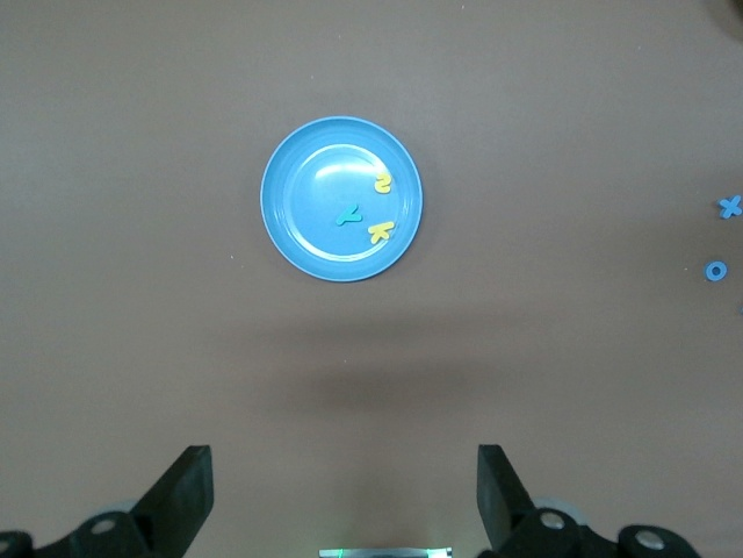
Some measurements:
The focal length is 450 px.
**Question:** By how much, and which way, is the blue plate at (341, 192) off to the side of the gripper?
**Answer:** 3 centimeters left

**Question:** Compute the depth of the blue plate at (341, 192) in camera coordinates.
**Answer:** ~56 centimeters

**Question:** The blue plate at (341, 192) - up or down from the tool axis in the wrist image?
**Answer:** Up

